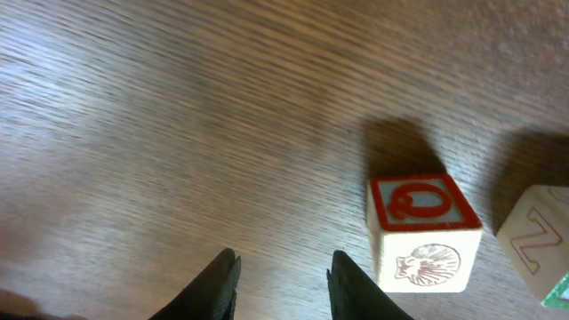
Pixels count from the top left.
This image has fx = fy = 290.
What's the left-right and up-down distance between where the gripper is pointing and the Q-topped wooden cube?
4.3 centimeters right and 1.3 centimeters up.

